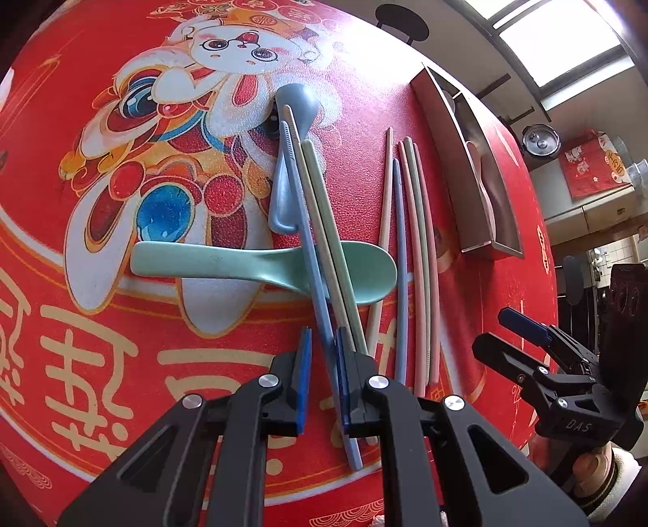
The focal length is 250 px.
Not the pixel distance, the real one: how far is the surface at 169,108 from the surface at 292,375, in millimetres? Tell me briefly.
The Euclidean distance from the surface at 169,108 to the surface at 292,375 measures 187 mm.
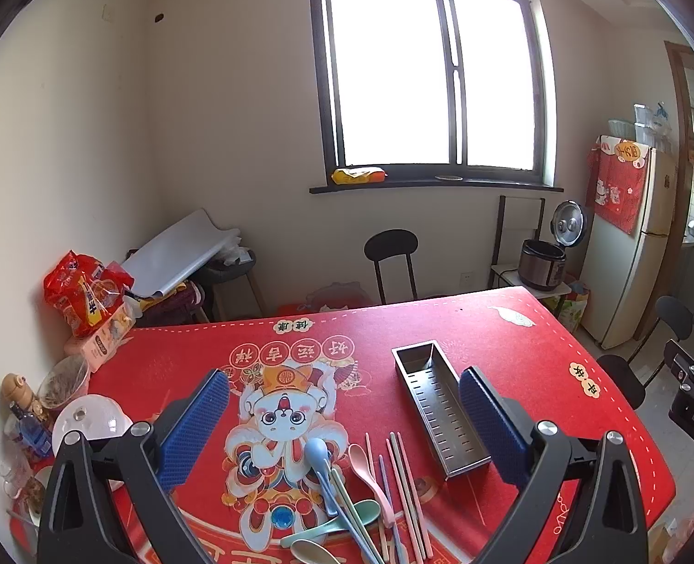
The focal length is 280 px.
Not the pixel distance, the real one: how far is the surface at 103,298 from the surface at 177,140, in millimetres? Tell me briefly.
The Euclidean distance from the surface at 103,298 to the surface at 177,140 measures 876 mm.
